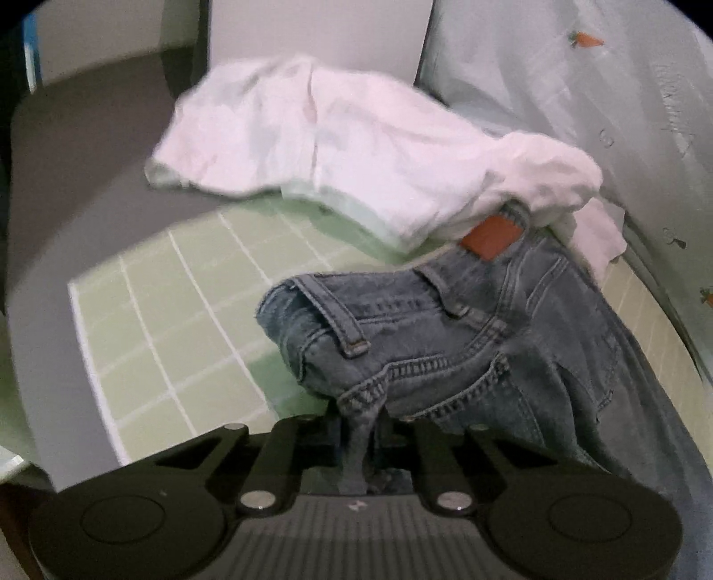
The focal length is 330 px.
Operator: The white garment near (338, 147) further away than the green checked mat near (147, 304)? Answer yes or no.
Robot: yes
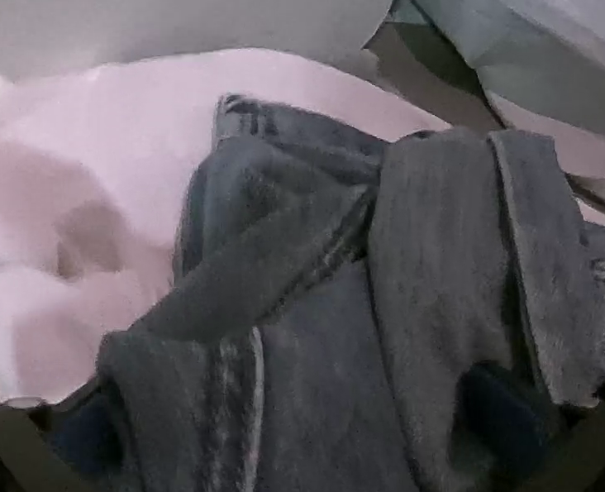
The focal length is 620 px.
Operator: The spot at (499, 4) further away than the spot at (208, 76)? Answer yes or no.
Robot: yes
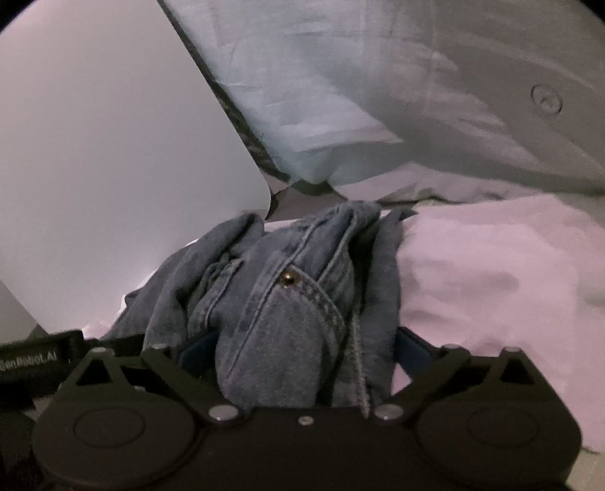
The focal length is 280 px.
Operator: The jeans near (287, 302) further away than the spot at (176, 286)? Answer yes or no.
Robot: no
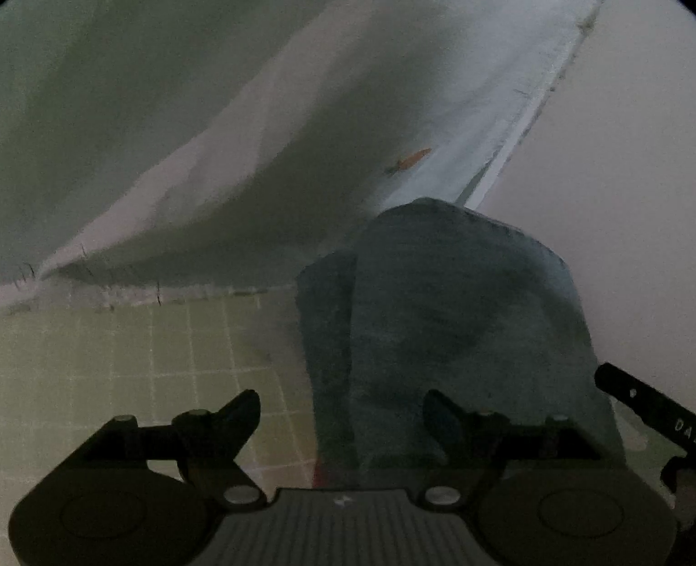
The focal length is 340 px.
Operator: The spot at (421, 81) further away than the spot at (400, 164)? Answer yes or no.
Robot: no
